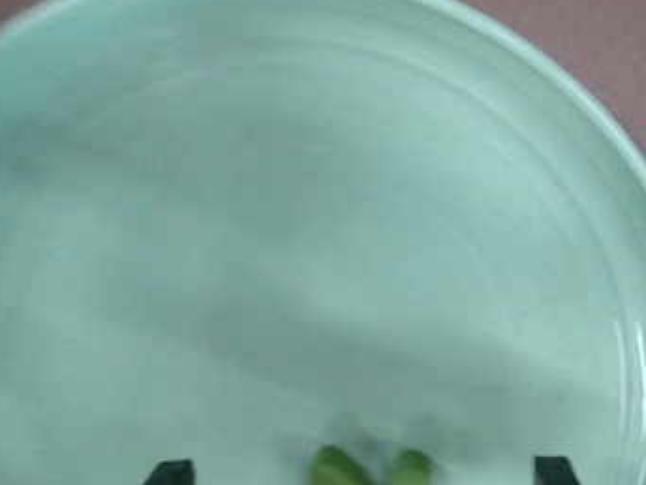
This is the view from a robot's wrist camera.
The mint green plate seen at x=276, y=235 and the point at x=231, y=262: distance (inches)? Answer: 0.5in
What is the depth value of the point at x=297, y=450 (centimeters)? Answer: 18.2cm
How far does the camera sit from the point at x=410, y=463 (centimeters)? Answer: 17.5cm
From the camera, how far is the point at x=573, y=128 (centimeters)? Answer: 14.7cm
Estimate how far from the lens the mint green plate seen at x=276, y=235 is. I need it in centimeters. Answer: 17.4cm
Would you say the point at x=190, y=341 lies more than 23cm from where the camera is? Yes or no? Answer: No
